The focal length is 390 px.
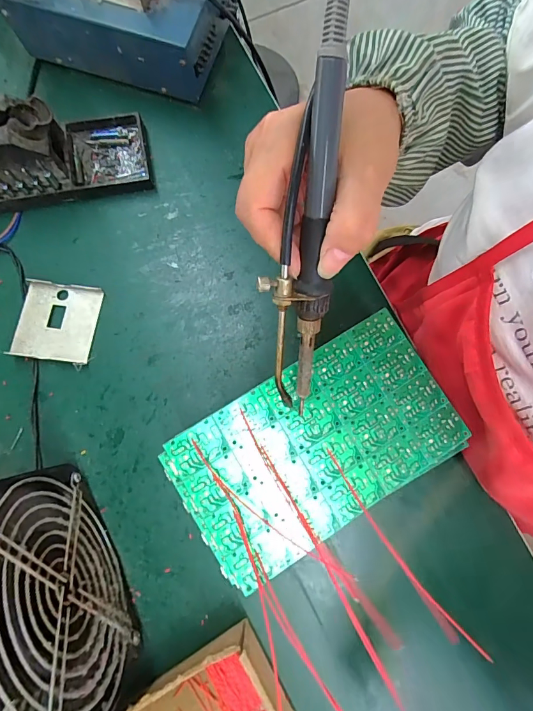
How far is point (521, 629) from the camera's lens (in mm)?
328

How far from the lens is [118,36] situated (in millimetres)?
342

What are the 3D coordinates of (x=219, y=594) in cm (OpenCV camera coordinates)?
(-3.5, 18.5, 33.0)

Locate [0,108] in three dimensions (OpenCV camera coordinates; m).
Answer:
(-0.217, -0.204, 0.321)

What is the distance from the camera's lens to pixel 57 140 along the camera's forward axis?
1.206 feet

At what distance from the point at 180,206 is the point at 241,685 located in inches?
15.69

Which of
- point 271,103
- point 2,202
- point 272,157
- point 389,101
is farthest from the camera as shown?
point 271,103

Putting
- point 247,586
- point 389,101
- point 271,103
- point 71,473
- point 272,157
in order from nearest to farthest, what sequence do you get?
point 272,157 → point 389,101 → point 247,586 → point 71,473 → point 271,103

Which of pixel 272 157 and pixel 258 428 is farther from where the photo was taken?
pixel 258 428

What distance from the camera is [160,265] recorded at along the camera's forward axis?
371 mm

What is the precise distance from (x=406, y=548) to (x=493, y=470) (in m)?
0.117

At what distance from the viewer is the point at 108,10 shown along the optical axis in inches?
13.27

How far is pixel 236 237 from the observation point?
374 mm

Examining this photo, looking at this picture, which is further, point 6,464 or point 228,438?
point 6,464

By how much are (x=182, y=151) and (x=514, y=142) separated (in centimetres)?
29.9

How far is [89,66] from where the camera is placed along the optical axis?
387 millimetres

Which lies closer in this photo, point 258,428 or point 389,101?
point 389,101

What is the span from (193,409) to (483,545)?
27.1 centimetres

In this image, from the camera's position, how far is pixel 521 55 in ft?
0.729

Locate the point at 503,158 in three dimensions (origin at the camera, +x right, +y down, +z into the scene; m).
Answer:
(0.148, -0.124, 0.225)

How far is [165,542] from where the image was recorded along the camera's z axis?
0.338 meters

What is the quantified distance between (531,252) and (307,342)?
140mm

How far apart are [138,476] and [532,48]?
0.416 m
